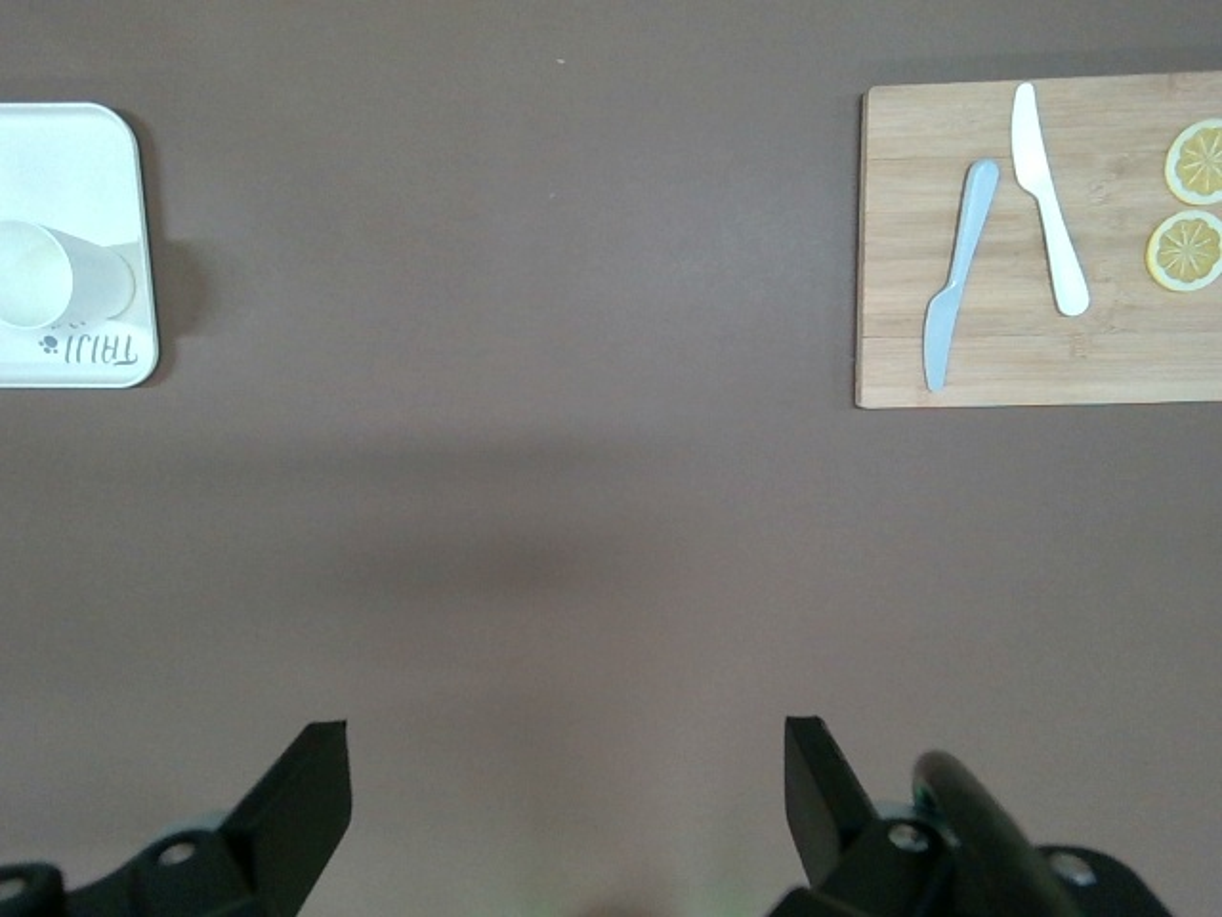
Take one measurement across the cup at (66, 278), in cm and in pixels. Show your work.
True span ≈ 6.8 cm
Opposite edges: (66, 234), (66, 321)
Span in pixels = 321 − 234 = 87 px
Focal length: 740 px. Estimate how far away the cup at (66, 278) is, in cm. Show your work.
Depth = focal length × true span ÷ span in pixels = 740 × 6.8 ÷ 87 = 57.8 cm
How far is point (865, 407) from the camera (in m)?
0.584
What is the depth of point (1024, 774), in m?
0.641
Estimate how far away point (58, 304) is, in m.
0.592
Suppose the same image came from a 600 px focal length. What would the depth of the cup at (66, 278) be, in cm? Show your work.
Depth = focal length × true span ÷ span in pixels = 600 × 6.8 ÷ 87 = 46.9 cm
